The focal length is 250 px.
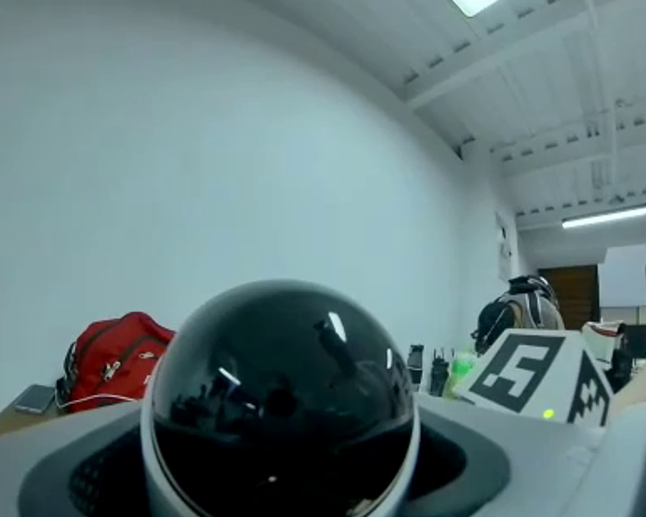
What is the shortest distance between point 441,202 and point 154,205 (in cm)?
188.1

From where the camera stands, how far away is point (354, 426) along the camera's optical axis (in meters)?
0.077

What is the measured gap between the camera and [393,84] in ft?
5.876

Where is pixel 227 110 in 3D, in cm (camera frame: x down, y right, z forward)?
(-60.9, -35.7, 90.1)

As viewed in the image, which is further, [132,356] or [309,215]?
[309,215]

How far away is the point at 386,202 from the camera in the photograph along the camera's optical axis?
1431mm

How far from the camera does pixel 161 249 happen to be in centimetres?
68.7

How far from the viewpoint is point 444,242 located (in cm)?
183.3

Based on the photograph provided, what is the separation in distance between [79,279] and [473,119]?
9.684ft

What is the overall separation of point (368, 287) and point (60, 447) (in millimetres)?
1250

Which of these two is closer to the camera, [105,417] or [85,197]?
[105,417]

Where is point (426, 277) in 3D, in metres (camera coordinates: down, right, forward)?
(0.115, 0.661, 1.608)

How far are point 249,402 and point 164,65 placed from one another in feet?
4.001

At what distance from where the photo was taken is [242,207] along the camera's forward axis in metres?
0.888

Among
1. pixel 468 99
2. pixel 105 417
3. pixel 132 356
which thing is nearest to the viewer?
pixel 105 417

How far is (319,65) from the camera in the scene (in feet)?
4.257

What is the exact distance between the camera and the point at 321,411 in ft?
0.244

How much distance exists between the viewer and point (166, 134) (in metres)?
0.737

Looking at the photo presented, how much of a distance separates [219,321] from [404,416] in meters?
0.081

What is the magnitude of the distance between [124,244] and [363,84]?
167.7 centimetres

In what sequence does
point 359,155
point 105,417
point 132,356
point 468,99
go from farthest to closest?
point 468,99 > point 359,155 > point 132,356 > point 105,417

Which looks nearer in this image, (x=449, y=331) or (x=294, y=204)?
(x=294, y=204)

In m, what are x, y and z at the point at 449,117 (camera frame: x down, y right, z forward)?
(-1.261, 1.179, 2.119)
